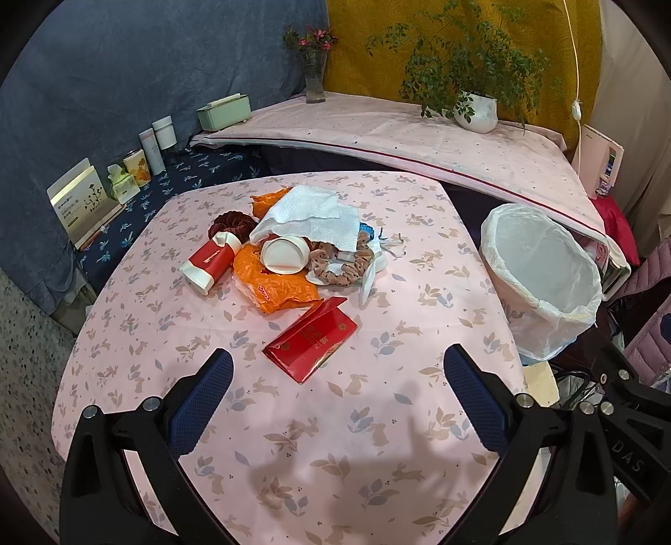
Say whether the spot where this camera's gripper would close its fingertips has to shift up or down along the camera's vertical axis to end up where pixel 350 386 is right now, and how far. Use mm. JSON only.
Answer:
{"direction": "down", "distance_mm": 78}

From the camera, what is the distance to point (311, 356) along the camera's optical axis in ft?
0.835

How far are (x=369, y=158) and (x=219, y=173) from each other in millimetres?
478

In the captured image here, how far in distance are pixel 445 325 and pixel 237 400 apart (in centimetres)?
24.2

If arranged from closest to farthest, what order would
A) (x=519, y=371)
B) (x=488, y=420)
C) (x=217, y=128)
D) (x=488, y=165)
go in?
(x=488, y=420) → (x=519, y=371) → (x=488, y=165) → (x=217, y=128)

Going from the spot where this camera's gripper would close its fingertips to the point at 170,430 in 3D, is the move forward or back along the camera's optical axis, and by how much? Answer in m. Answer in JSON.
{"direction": "back", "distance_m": 0.076}

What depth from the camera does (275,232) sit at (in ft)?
1.001

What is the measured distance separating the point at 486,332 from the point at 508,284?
85mm

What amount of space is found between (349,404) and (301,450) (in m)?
0.065

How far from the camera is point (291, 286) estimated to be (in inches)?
11.75

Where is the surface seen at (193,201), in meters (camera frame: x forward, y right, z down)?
(0.538, -0.346, -0.170)

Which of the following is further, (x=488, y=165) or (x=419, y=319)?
(x=488, y=165)

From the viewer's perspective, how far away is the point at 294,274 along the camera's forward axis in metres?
0.314

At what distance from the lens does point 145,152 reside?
70.4 centimetres

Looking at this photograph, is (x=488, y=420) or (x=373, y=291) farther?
(x=373, y=291)

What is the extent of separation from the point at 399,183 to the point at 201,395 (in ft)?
1.689

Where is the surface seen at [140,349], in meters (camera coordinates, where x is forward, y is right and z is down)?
(0.267, -0.270, 0.107)

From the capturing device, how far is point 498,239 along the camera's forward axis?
0.432 metres

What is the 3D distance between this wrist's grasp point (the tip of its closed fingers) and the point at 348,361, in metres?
0.139

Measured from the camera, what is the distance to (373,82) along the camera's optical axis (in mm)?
1007

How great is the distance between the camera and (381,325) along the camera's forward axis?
0.283m

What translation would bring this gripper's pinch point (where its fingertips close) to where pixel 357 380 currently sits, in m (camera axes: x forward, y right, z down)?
(0.110, 0.021, 0.073)

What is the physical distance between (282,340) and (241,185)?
1.464ft

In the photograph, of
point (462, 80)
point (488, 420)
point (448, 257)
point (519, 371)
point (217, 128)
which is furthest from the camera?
point (217, 128)

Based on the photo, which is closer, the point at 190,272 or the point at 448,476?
the point at 448,476

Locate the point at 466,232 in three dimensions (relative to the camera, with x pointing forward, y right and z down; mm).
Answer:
(391, 219, -67)

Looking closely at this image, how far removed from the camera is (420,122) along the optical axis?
0.729 metres
